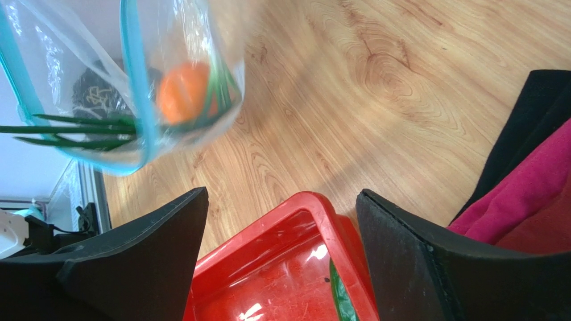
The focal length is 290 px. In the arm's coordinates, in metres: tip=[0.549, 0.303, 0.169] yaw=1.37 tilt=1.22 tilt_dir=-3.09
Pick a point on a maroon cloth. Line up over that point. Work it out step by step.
Maroon cloth: pixel (540, 236)
Spot straight below the gripper: (372, 211)
Error right in the image ≈ 0.109 m
Error up in the image ≈ -0.024 m
Image right, in the arm's axes = (cos(yaw), sin(yaw)) = (cos(1.37), sin(1.37)) = (0.199, 0.980)
Image up, in the arm's axes = (-sin(yaw), cos(yaw)) = (-0.980, 0.199)
Move = error right × image right + error up × image up = 0.109 × (0.199, 0.980) + (-0.024) × (-0.980, 0.199) = (0.045, 0.102) m
Goal = tip + move = (0.549, 0.303) + (0.045, 0.102) = (0.594, 0.405) m
Distance to move = √(0.045² + 0.102²) = 0.111 m
Already lined up (within 0.02 m)? 0.111 ≥ 0.02, so no
